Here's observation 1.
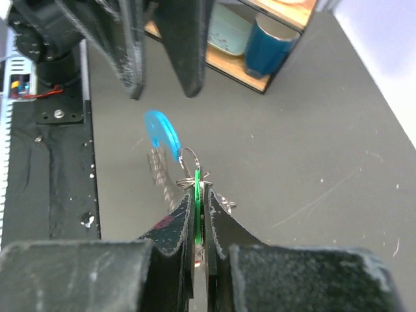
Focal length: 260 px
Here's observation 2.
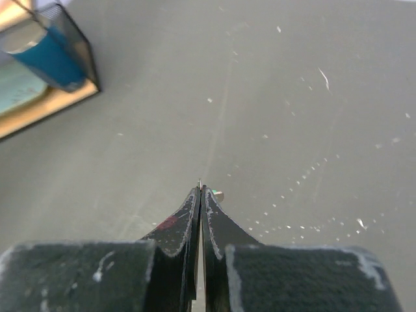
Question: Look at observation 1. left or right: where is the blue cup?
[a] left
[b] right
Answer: [b]

